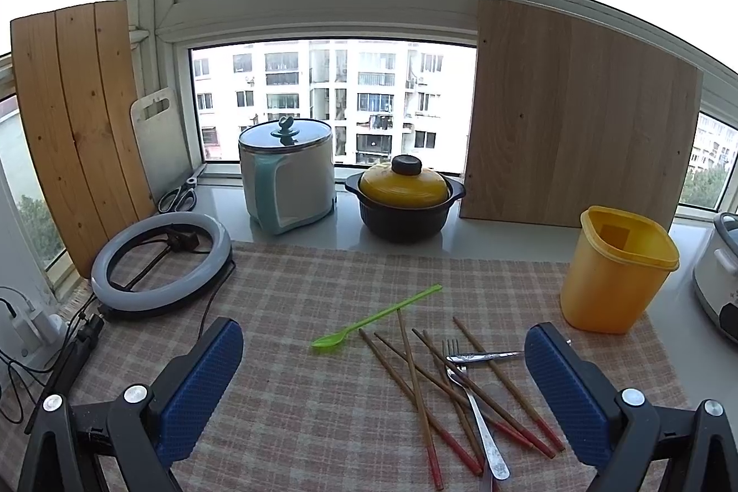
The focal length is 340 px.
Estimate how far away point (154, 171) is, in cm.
59.0
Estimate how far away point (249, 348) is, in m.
0.363
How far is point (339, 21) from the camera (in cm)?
52.2
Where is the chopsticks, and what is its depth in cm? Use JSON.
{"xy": [442, 385], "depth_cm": 33.1}
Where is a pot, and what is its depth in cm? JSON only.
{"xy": [405, 206], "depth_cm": 51.7}
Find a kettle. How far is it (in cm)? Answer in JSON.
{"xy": [288, 174], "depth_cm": 50.8}
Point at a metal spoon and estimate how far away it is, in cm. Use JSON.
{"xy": [485, 357], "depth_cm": 36.2}
